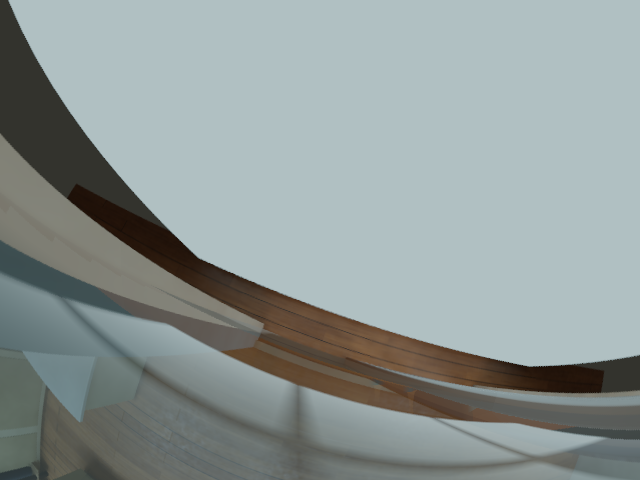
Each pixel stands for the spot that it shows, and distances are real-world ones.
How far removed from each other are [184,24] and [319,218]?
1.705ft

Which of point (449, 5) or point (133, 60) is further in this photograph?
point (133, 60)

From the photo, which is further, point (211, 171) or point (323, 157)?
point (211, 171)

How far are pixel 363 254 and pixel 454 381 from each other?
1952 mm

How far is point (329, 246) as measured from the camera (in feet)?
2.566

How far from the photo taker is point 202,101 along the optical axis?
0.384m

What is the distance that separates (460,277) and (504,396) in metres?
0.382

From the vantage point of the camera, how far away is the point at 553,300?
545mm

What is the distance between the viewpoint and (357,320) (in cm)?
192.3

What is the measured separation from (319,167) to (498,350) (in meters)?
1.905

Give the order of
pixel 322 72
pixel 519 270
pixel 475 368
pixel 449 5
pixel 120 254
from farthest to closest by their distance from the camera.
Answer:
pixel 475 368 > pixel 519 270 > pixel 120 254 > pixel 322 72 > pixel 449 5

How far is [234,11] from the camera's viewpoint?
215mm

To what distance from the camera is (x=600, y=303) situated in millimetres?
432

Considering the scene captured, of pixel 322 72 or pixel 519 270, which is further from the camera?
pixel 519 270

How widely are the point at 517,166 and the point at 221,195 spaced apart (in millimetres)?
734

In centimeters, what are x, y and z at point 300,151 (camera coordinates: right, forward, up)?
(-3.5, 43.8, 15.9)

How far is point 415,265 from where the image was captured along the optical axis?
2.255 feet

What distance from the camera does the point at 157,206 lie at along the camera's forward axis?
43.55 inches

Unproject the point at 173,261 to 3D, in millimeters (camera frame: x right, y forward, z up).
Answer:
(-1326, 2032, -195)

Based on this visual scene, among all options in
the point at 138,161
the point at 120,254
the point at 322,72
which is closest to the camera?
the point at 322,72

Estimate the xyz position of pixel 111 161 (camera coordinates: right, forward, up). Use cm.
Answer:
(-89.3, 79.3, 33.6)

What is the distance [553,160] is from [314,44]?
354 mm

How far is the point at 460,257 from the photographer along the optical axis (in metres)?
0.558
